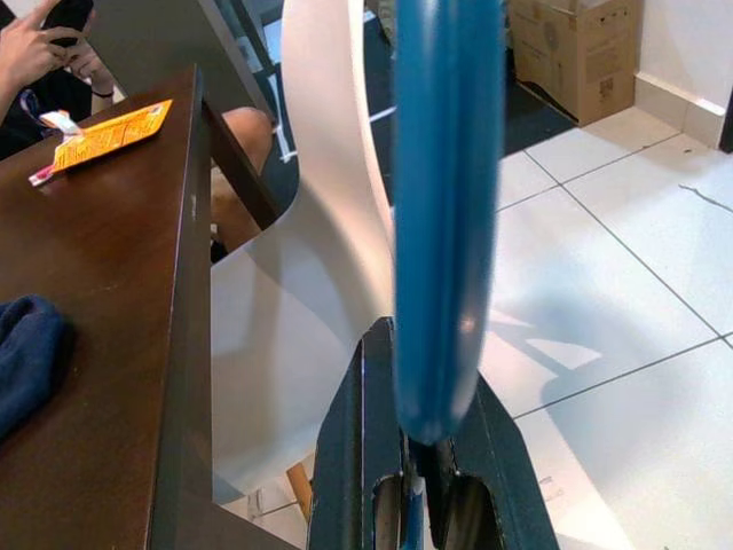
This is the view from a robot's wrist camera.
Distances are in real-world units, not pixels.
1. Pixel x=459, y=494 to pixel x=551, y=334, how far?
96.5 cm.
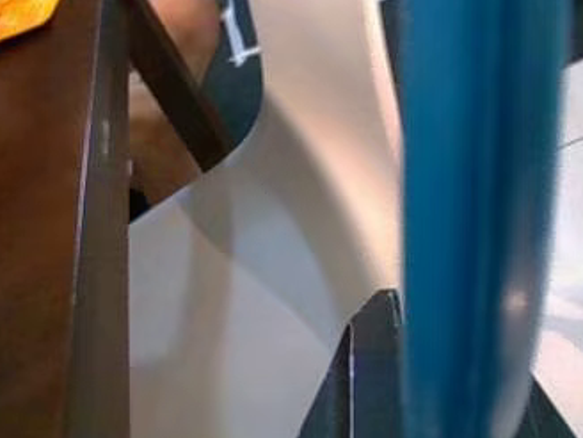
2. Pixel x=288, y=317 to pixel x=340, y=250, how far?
7.5 cm.
